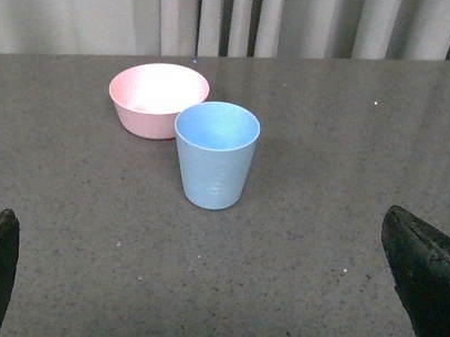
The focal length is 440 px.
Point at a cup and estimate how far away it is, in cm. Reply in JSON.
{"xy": [218, 133], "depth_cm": 43.7}
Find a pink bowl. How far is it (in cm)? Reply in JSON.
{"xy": [148, 93], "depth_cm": 57.8}
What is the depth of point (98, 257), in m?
0.373
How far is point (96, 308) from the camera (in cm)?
33.4
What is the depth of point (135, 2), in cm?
65.5
